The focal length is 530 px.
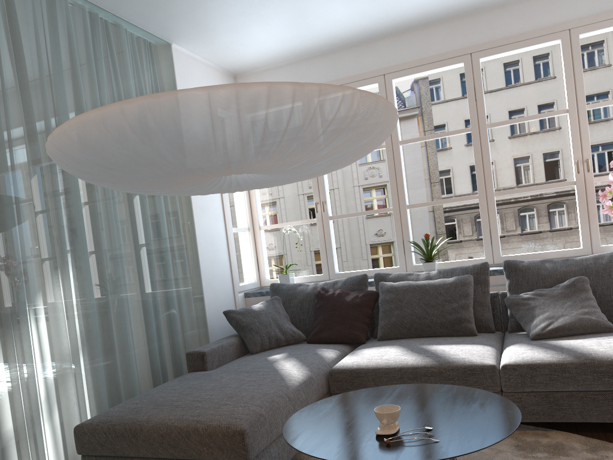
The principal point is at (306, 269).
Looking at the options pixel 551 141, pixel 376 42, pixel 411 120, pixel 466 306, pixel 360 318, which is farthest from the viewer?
pixel 411 120

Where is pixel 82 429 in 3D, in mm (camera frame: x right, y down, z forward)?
(-1081, 770, 2559)

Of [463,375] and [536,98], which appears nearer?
[463,375]

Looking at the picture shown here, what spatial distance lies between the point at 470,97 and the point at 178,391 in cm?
308

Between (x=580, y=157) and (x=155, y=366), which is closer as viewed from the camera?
(x=155, y=366)

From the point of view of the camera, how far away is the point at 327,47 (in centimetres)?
447

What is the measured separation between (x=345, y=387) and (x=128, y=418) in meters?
1.21

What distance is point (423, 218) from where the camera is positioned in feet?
193

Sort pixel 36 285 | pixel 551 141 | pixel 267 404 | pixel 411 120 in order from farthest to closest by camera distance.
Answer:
pixel 411 120, pixel 551 141, pixel 36 285, pixel 267 404

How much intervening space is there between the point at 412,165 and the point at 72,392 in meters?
59.0

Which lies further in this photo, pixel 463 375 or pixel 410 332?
pixel 410 332

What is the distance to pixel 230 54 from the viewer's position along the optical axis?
14.3 feet

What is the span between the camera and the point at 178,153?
1793mm

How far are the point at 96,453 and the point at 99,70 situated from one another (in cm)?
225

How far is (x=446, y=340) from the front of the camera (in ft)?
11.0

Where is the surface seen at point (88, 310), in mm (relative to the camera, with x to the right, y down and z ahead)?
(-1234, 231, 3002)

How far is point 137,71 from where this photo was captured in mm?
3611

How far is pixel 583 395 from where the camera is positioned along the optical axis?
2617mm

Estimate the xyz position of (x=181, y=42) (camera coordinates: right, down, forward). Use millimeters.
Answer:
(-950, -1719, 4010)

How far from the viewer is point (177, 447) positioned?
2.34 meters

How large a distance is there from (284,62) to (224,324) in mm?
2352

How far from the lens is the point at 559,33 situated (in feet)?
12.7

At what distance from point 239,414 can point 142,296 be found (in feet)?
4.56
